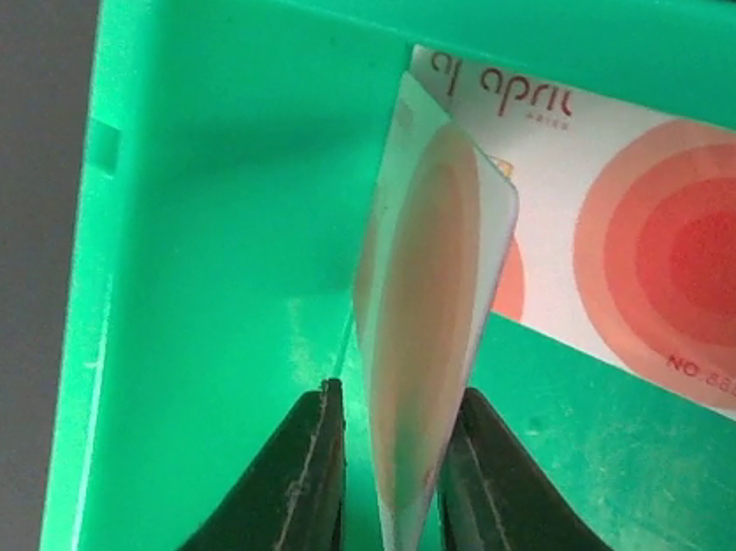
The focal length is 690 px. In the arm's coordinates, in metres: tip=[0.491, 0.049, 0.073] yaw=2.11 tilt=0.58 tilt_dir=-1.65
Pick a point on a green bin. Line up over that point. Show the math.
Green bin: at (222, 202)
Where the gripper would land: (390, 423)
Gap right in the picture: about -0.031 m
Gap up in the picture: about 0.029 m
Picture right, in the arm's axes = (cos(yaw), sin(yaw)) = (cos(2.11), sin(2.11)) = (-0.513, 0.858)
Picture up, in the arm's axes = (-sin(yaw), cos(yaw)) = (-0.858, -0.513)
Move = gap right * picture right + gap up * picture up = -0.031 * (-0.513, 0.858) + 0.029 * (-0.858, -0.513) = (-0.009, -0.041) m
Target = tip + move = (0.491, 0.049) + (-0.009, -0.041) = (0.482, 0.008) m
Length of the move = sqrt((-0.009)^2 + (-0.041)^2) = 0.042 m
Lined up before moving (within 0.02 m)? 0.042 >= 0.02, so no
